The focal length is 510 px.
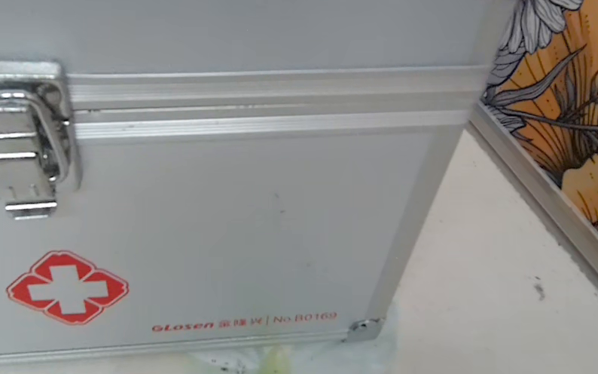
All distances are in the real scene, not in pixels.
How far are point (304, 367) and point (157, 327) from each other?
64mm

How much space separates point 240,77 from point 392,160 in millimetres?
55

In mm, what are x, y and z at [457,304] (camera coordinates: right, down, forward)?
(71, 51, 252)

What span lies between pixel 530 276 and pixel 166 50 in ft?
0.723

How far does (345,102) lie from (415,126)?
2.3 cm

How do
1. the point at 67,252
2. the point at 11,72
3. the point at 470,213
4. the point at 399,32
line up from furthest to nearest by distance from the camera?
the point at 470,213, the point at 67,252, the point at 399,32, the point at 11,72

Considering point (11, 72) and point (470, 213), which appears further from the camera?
point (470, 213)

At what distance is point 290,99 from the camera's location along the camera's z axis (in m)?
0.136

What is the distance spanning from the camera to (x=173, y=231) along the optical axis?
0.159m

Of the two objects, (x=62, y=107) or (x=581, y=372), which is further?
(x=581, y=372)

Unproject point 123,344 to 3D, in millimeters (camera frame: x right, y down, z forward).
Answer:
(-72, 60, 197)

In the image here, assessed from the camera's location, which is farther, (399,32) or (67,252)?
(67,252)

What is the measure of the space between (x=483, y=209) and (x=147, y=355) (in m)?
0.195

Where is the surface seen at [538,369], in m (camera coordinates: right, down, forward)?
(0.098, 0.072, 0.236)

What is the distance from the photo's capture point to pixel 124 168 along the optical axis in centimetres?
13.8

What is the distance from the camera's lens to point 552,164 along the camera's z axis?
15.84 inches

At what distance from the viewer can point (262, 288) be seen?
0.623ft

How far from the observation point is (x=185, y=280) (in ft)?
0.581

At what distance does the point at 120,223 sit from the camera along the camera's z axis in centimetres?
15.1

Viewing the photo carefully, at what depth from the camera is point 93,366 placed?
200 mm

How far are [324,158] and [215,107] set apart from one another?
0.123ft

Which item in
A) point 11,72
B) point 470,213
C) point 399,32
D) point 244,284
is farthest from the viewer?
point 470,213

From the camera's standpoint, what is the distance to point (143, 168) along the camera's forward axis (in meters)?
0.139
